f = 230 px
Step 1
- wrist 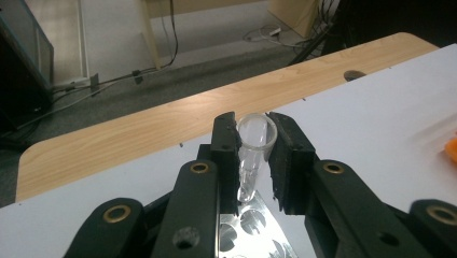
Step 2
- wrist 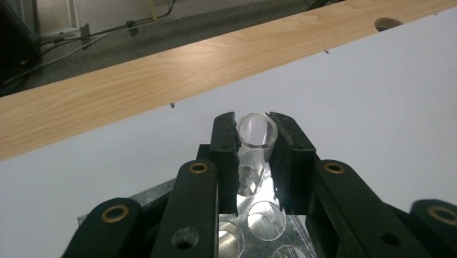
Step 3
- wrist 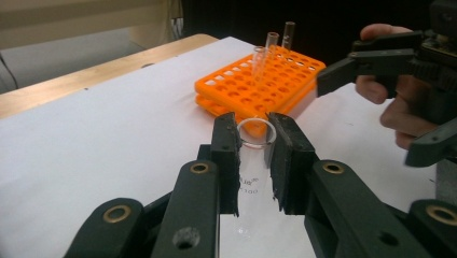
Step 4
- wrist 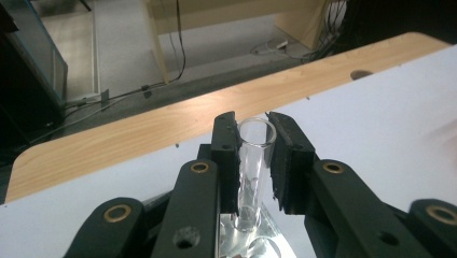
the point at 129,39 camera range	81.8in
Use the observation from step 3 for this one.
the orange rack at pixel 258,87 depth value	13.8in
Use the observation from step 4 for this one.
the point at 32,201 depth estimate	9.4in
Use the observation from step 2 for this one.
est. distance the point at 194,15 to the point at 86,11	26.3in
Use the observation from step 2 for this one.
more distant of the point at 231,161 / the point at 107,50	The point at 107,50
